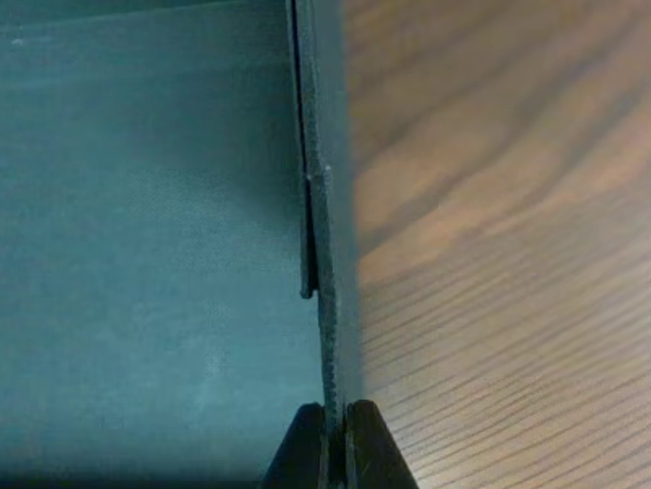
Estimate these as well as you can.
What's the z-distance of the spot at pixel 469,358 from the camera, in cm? Approximately 18.7 cm.
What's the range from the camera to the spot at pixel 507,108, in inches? Looks like 7.2 in.
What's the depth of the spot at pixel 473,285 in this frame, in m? About 0.186 m.
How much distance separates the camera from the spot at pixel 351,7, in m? 0.179 m, roughly.
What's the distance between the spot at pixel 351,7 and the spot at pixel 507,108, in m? ~0.064 m
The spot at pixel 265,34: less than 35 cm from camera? yes
